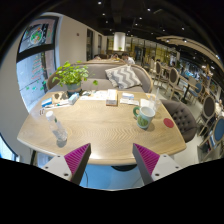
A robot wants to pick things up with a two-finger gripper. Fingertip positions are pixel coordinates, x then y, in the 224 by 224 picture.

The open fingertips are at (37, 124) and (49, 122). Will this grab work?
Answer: No

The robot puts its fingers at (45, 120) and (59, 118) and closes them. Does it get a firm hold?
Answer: Yes

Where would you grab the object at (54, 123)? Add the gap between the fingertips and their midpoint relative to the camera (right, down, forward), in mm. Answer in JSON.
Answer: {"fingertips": [[46, 121], [58, 117]], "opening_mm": 64, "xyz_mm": [-248, 34, 298]}

